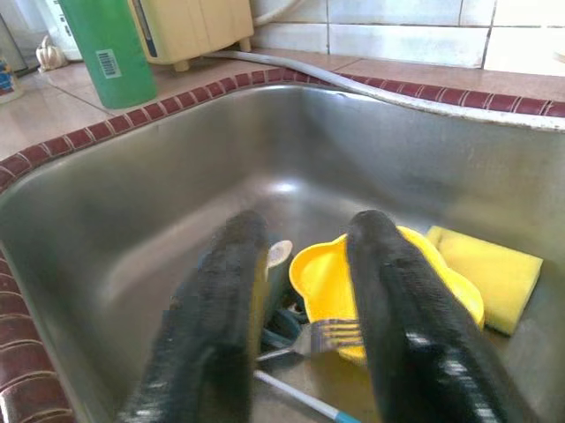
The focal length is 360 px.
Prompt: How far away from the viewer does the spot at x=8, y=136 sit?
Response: 0.347 meters

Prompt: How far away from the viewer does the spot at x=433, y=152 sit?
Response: 0.318 meters

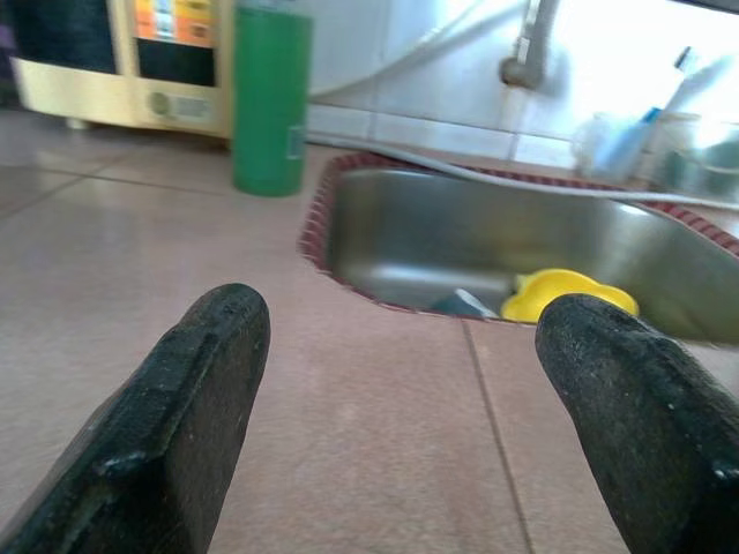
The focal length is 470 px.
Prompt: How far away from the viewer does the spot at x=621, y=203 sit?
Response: 0.563 meters

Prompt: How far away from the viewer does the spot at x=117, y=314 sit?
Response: 0.221 meters

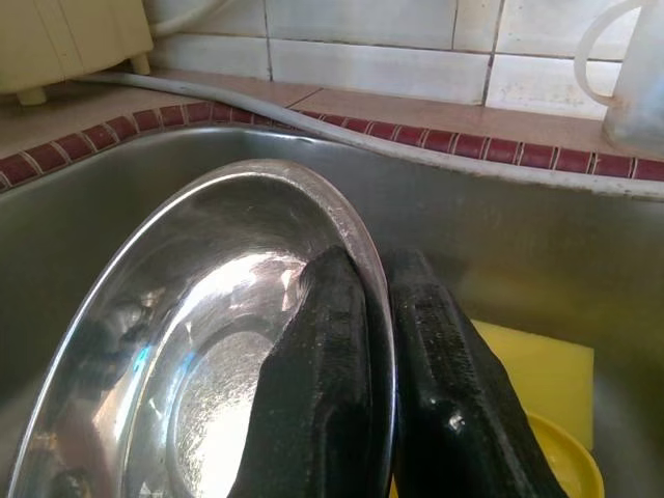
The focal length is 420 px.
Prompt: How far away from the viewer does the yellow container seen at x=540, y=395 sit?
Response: 0.254 meters

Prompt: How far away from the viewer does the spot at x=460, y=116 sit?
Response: 0.299 meters

